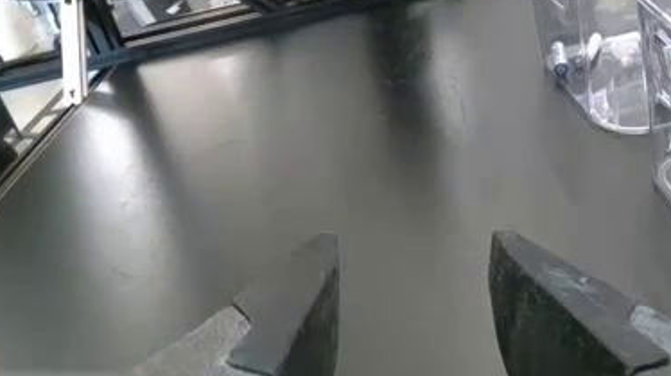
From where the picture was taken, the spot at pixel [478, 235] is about 30.7 centimetres away.
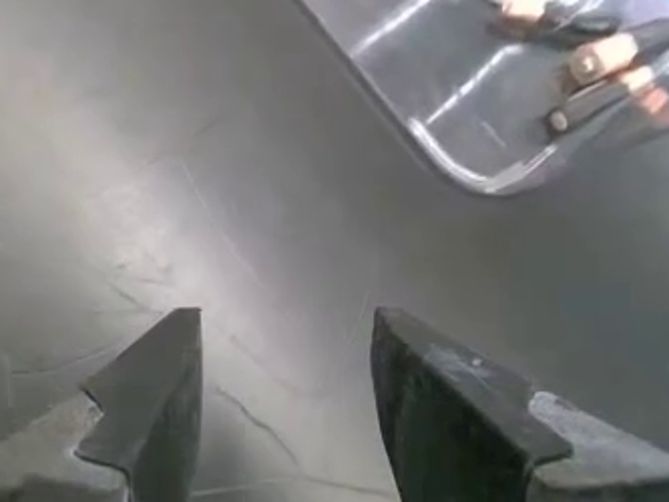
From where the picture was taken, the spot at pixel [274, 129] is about 21.5 centimetres away.
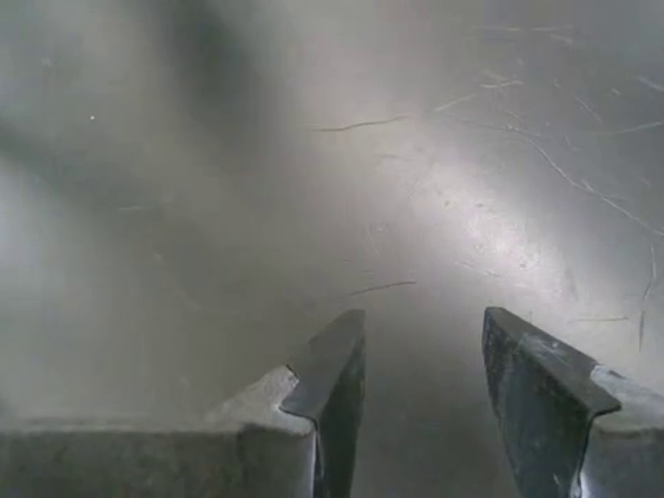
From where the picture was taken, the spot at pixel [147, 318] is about 22.1 centimetres away.
